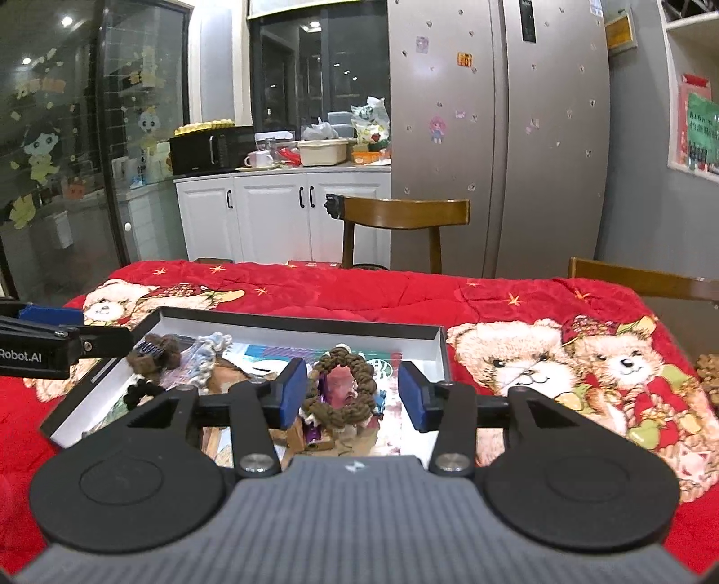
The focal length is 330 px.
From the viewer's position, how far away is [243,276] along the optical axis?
1.691ft

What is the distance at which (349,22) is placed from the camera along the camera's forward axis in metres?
1.618

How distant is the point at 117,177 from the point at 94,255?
1.531 feet

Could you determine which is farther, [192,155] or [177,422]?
[192,155]

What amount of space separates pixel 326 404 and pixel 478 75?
1.243m

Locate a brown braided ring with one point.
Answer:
(344,391)

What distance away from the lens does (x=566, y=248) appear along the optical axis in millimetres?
1196

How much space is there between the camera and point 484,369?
0.986ft

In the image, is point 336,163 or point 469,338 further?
point 336,163

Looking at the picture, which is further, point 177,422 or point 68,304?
point 68,304

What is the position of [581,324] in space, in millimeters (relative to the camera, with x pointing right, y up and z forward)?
(281, -47, 348)

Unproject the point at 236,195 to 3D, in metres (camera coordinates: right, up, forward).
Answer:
(-0.678, 0.517, 1.767)

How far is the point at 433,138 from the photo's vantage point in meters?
1.142

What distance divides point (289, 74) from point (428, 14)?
1276 millimetres

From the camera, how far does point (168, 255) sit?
1.985 metres

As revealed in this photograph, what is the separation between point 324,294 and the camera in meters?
0.452

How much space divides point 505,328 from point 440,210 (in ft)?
2.165

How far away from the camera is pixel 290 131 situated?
6.581 ft
